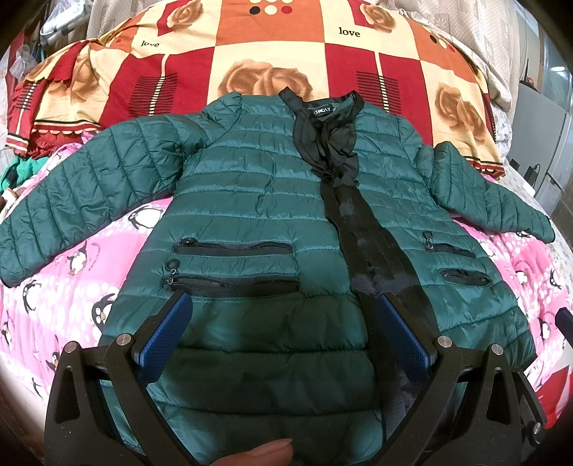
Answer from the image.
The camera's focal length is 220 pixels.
depth order pixel (164,117) vs pixel (133,260) - farther - Pixel (164,117).
estimated 3D distance, pixel (378,180) to pixel (449,113) - 0.372 m.
shallower of pixel (449,113) and pixel (378,180) - Pixel (378,180).
pixel (331,293) compared to pixel (276,245), nearer - Pixel (331,293).
pixel (394,279) depth estimate - 0.175 m.
